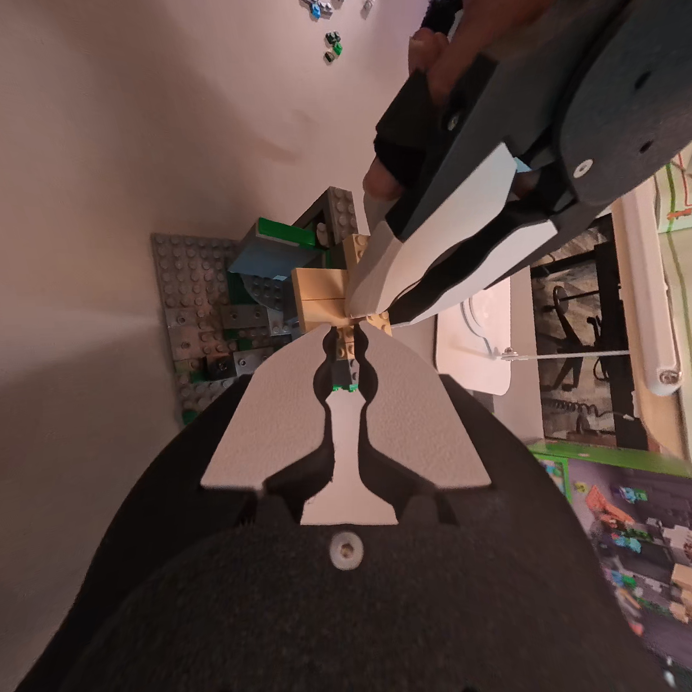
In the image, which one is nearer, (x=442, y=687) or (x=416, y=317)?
(x=442, y=687)

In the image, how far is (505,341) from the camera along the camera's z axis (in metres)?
0.42

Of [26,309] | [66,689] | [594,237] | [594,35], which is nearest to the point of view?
[66,689]

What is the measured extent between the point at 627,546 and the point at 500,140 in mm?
461

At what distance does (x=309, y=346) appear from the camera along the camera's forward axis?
109 millimetres

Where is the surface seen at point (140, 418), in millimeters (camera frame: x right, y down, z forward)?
(-120, 42, 170)

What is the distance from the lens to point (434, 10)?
0.357 feet

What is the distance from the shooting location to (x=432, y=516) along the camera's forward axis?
5.7 centimetres

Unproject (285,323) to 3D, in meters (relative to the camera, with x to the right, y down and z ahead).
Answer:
(-0.044, -0.016, 0.212)

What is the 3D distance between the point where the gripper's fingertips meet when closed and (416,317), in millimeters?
38

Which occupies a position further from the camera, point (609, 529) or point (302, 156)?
point (609, 529)

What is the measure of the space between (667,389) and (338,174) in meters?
0.33

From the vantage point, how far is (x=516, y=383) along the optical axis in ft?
1.43

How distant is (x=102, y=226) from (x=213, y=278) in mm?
63

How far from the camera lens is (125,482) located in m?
0.16

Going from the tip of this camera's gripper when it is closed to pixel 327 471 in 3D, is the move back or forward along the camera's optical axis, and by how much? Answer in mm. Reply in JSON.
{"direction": "back", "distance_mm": 67}

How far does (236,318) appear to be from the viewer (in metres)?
0.20

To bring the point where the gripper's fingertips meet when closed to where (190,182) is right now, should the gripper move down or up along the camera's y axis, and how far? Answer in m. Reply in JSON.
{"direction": "up", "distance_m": 0.103}

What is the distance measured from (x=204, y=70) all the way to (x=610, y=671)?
330mm

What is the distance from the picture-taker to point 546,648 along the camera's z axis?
1.56 inches

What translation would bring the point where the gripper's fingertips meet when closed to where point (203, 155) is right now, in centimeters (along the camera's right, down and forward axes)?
(-10.1, -12.7, 6.2)

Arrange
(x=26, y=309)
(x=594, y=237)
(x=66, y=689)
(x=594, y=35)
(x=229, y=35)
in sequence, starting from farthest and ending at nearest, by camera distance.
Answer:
(x=594, y=237)
(x=229, y=35)
(x=26, y=309)
(x=594, y=35)
(x=66, y=689)

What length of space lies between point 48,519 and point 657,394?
415mm

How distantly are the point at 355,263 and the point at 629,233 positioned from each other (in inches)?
10.33

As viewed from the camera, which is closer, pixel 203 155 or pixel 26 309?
pixel 26 309

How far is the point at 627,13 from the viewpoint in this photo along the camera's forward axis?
0.217 feet

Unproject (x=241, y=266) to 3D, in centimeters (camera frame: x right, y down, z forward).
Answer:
(-6.7, -5.1, 18.7)
